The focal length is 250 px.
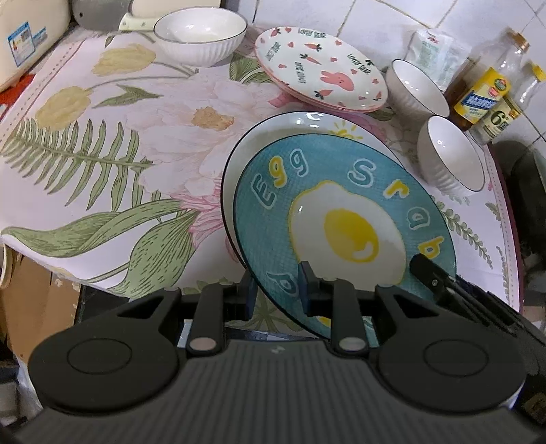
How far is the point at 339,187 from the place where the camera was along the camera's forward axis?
0.23 metres

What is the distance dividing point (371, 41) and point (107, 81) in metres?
0.43

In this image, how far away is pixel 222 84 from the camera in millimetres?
283

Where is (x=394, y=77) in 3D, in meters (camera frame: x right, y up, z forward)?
(0.168, 0.188, 0.291)

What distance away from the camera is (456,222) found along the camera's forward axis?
0.29 metres

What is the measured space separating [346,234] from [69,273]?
0.820 ft

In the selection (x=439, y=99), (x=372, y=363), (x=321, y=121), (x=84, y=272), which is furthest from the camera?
(x=439, y=99)

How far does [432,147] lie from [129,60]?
414mm

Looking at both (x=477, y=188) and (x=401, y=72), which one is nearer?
(x=477, y=188)

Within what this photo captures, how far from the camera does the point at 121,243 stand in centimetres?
18.9

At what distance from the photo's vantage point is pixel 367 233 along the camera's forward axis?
0.700 feet

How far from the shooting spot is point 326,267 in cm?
18.6

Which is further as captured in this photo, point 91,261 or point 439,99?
point 439,99

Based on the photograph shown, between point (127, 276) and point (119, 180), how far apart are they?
0.09m

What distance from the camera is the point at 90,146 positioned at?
21.3 cm

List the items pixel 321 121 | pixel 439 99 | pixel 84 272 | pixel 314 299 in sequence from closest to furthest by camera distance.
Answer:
pixel 314 299, pixel 84 272, pixel 321 121, pixel 439 99

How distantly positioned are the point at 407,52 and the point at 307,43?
0.630 ft

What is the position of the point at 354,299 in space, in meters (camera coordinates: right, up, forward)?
(0.028, -0.031, 0.083)

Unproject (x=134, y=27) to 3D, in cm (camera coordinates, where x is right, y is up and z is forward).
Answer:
(-23.2, 30.5, 28.7)

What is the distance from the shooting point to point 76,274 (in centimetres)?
16.8

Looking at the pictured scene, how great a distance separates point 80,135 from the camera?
0.702 feet

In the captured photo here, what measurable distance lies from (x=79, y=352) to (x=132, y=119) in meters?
0.26
